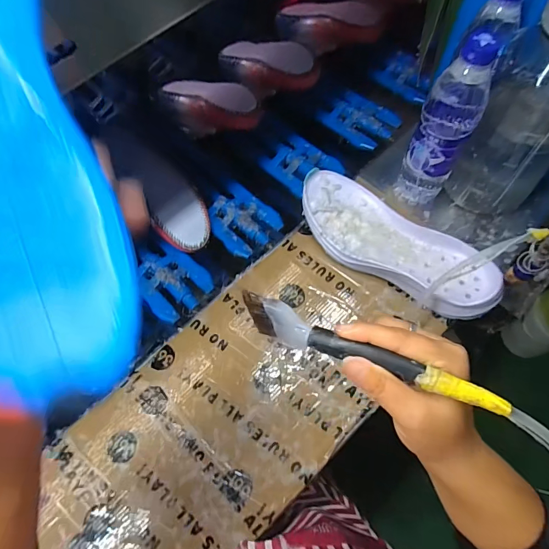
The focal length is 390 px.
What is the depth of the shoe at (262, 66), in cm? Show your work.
Opposite edges: (221, 67), (319, 69)
Physical size across the line of sight: about 16.6 cm
Apparent size = sqrt((319 - 221)^2 + (69 - 67)^2) = 98 px
Depth = focal length * physical size / apparent size = 390 * 16.6 / 98 = 66.1 cm
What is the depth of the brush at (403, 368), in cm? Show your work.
Opposite edges: (243, 301), (511, 415)
Physical size across the line of sight: about 19.1 cm
Apparent size = sqrt((511 - 243)^2 + (415 - 301)^2) = 291 px
Depth = focal length * physical size / apparent size = 390 * 19.1 / 291 = 25.6 cm
